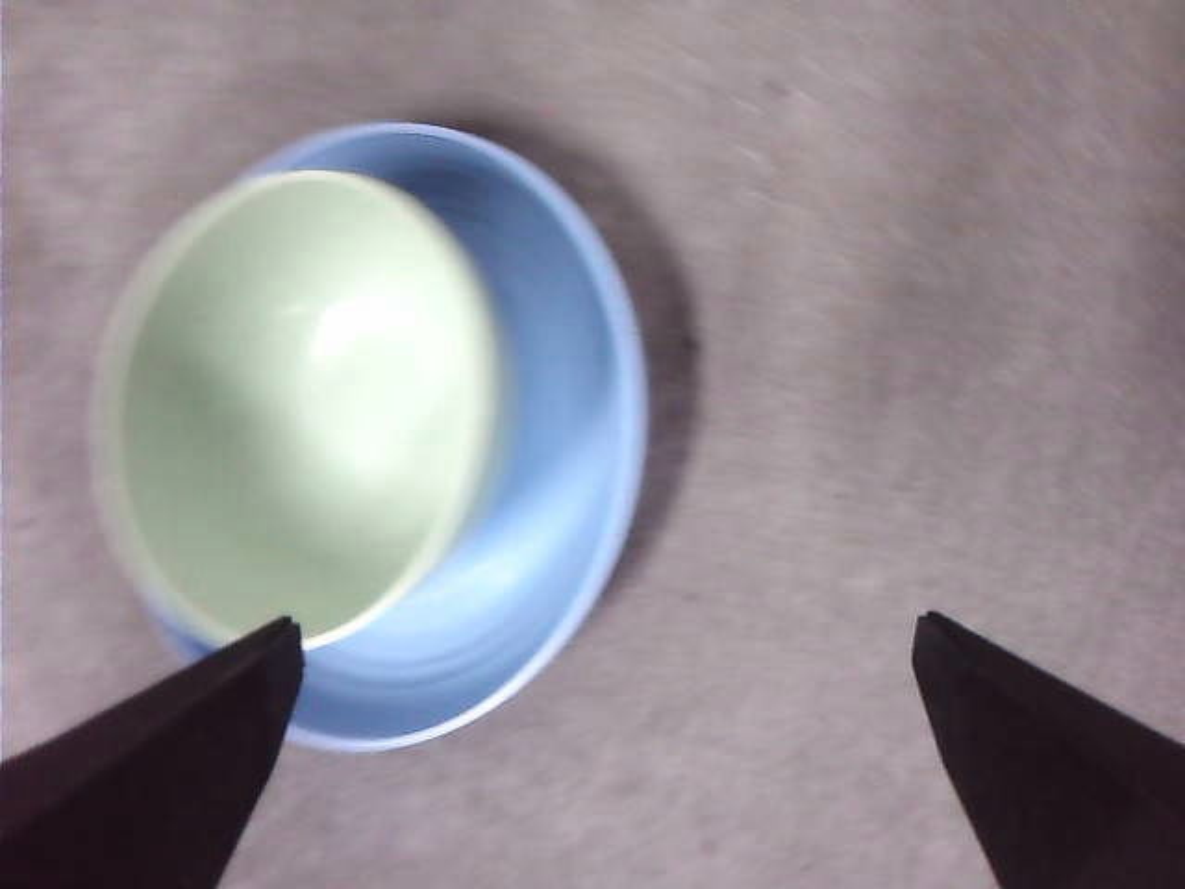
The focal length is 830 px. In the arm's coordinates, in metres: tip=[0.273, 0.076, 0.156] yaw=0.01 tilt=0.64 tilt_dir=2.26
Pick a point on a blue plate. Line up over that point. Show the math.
Blue plate: pixel (500, 606)
Spot straight below the gripper: (804, 592)
Gap right in the picture ≈ -0.098 m
Gap up in the picture ≈ -0.008 m
Picture right, in the arm's axes = (cos(yaw), sin(yaw)) = (cos(0.01), sin(0.01)) = (1.000, 0.010)
Picture up, in the arm's axes = (-sin(yaw), cos(yaw)) = (-0.010, 1.000)
Move = gap right × picture right + gap up × picture up = -0.098 × (1.000, 0.010) + (-0.008) × (-0.010, 1.000) = (-0.098, -0.009) m
Goal = tip + move = (0.273, 0.076) + (-0.098, -0.009) = (0.175, 0.067) m
Length of the move = √((-0.098)² + (-0.009)²) = 0.098 m
Lined up before the move (within 0.02 m)? 0.098 ≥ 0.02, so no
